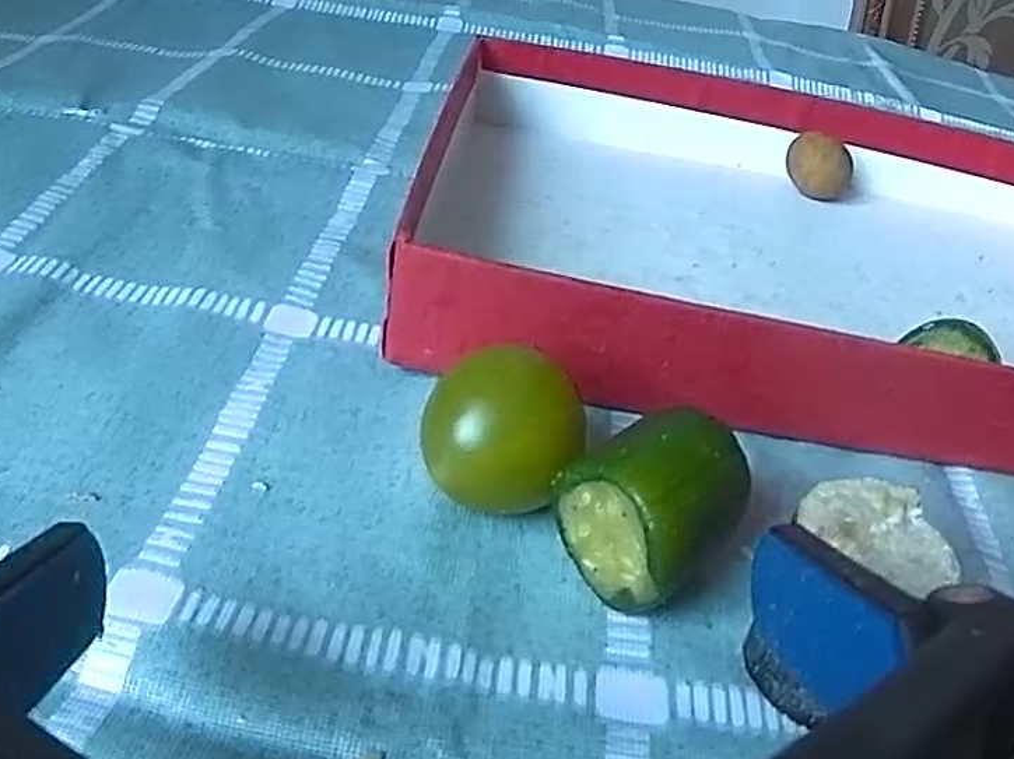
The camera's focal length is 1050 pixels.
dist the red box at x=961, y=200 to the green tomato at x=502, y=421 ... 28.4 cm
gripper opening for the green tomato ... 2.9 cm
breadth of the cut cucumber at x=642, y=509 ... 3.9 cm
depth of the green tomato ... 19.7 cm
